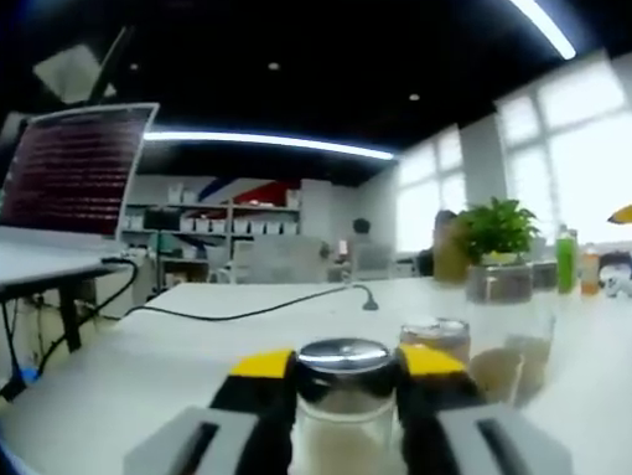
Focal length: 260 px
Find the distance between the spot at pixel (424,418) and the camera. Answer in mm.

60

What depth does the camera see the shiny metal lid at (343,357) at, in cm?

9.5

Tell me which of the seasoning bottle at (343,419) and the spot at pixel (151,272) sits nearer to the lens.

seasoning bottle at (343,419)

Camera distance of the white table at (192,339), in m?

0.337

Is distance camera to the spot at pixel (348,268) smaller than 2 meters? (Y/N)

N.

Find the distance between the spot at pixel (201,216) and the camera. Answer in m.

4.804

